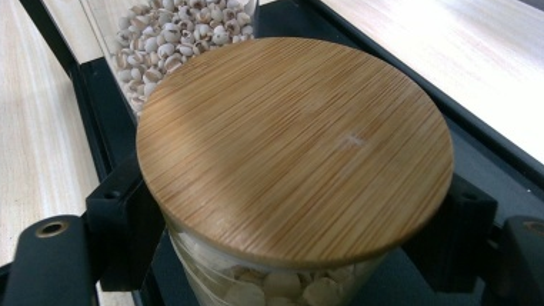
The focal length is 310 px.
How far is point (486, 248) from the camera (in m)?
0.069
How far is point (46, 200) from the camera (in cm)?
20.2
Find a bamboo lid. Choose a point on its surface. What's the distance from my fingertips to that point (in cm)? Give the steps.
Where the fingertips would meet: at (271, 156), depth ≈ 11.2 cm
Bamboo lid: at (296, 150), depth ≈ 6.8 cm
Ahead = object depth − fingertip depth = 6.8 − 11.2 = -4.4 cm
Right of the fingertips ≈ 0.2 cm
Down from the fingertips ≈ -0.4 cm
Straight-line distance = √(ahead² + right² + down²) = √((-4.4)² + 0.2² + (-0.4)²) = 4.4 cm
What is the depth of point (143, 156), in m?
0.068
